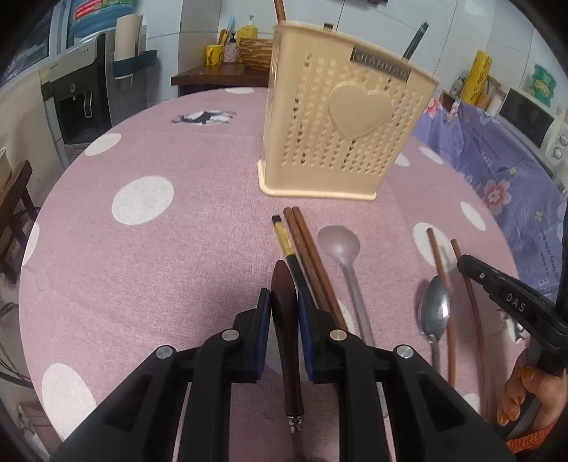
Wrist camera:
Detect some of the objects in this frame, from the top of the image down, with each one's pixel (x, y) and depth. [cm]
beige plastic utensil basket: [341, 108], 14.0 cm
metal spoon: [339, 242], 18.3 cm
black and yellow brush: [291, 258], 16.4 cm
brown wooden chopstick: [321, 272], 15.8 cm
metal spoon: [433, 312], 13.9 cm
brown wooden chopstick: [451, 341], 13.6 cm

